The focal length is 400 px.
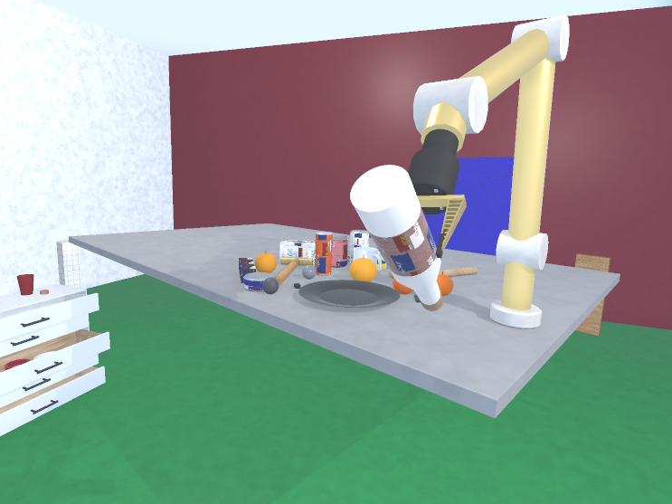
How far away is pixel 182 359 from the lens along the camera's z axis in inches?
95.95

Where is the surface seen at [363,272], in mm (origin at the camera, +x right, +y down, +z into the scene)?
(78, 59, 1120)

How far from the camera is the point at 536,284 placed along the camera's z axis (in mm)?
1216

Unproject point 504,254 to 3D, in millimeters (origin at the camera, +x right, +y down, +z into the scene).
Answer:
(354, 6, 833)

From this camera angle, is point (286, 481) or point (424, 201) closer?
point (424, 201)

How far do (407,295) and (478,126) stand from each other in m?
0.563

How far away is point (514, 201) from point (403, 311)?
1.096 ft

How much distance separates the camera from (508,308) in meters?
0.848

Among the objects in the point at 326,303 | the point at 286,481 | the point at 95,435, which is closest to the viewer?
the point at 326,303

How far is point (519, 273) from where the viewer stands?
0.826 meters

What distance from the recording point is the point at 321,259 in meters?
1.219

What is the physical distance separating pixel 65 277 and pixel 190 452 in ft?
4.283

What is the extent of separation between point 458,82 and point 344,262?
87.2cm

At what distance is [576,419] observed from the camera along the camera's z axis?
1952 mm

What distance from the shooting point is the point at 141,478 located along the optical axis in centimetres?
147.3

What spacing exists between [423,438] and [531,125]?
1463 millimetres

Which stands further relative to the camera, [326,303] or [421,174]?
[326,303]

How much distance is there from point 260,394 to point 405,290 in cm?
134.9

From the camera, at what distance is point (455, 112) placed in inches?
21.19

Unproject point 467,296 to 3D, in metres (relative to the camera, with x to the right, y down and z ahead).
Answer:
(0.350, 0.118, 1.058)

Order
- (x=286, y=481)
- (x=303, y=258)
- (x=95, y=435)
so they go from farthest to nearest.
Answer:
(x=95, y=435), (x=286, y=481), (x=303, y=258)

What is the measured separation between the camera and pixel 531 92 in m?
0.749

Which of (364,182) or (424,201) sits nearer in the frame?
(364,182)
